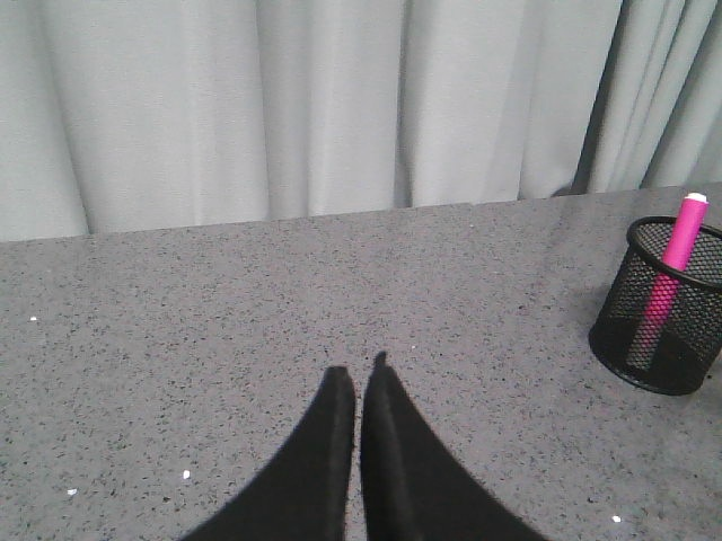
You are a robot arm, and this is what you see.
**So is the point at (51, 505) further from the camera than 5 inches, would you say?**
yes

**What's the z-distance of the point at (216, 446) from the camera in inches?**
13 inches

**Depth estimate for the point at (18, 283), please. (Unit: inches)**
17 inches

